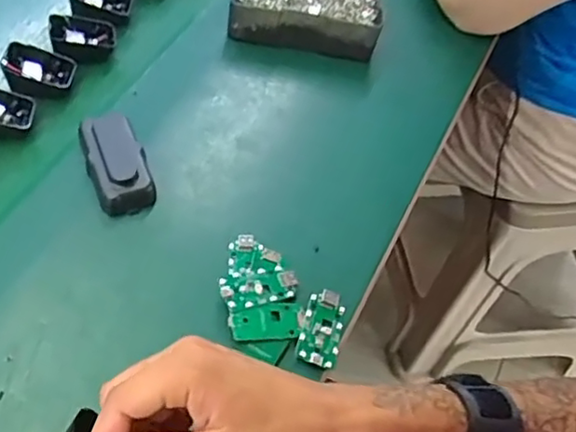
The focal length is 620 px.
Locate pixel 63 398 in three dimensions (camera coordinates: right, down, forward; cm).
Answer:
(-16.6, 13.4, 42.4)

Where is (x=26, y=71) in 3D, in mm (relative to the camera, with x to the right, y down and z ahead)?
(-272, -149, 606)

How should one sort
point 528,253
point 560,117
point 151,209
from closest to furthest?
point 151,209, point 560,117, point 528,253

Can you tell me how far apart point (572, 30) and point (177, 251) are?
20.07 inches

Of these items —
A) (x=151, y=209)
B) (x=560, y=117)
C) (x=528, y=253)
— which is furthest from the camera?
(x=528, y=253)

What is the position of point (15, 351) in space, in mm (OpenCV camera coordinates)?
(-209, 103, 436)

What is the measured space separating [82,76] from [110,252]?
0.219 metres

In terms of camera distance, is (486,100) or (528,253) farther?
(528,253)

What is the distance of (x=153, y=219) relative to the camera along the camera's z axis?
535 mm

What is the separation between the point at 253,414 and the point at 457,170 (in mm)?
698

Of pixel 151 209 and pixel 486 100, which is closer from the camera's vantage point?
pixel 151 209

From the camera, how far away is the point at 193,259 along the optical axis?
52.4 centimetres

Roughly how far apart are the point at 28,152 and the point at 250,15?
27.5 cm

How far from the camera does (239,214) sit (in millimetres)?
551

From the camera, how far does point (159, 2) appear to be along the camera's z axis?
73.2 centimetres

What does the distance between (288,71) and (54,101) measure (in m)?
0.252

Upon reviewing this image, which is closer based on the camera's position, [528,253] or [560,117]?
[560,117]

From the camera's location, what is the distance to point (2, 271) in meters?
0.474

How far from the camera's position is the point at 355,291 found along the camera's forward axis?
1.698 ft

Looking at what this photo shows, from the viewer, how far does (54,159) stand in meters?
0.563

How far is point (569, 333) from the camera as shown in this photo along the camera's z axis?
1.199 metres

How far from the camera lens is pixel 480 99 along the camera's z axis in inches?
34.91

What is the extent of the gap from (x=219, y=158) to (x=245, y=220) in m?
0.077
